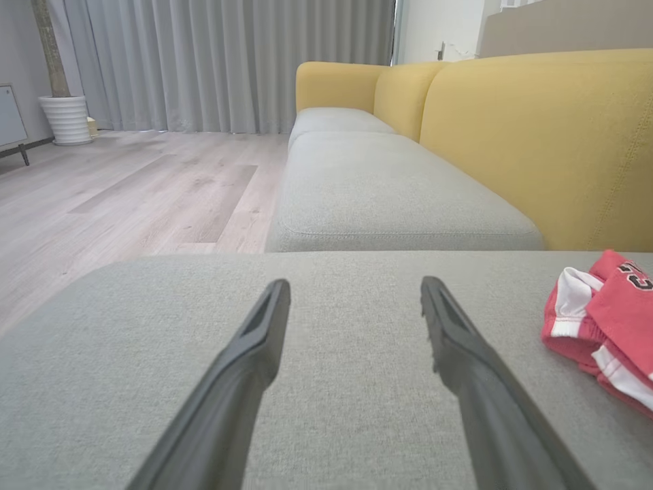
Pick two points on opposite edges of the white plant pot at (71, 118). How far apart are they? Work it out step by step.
Actual size ≈ 27.7 cm
Opposite edges: (49, 122), (86, 116)
Size in pixels = √((86 - 49)² + (122 - 116)²) = 37 px
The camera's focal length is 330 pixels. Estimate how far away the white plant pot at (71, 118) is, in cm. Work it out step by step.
Distance from the camera = focal length · actual size / size in pixels = 330 · 27.7 / 37 = 247.1 cm
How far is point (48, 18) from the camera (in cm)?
235.2
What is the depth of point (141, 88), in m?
3.22
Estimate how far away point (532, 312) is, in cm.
33.5
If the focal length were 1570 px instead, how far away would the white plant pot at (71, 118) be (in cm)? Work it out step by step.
Distance from the camera = focal length · actual size / size in pixels = 1570 · 27.7 / 37 = 1175.4 cm
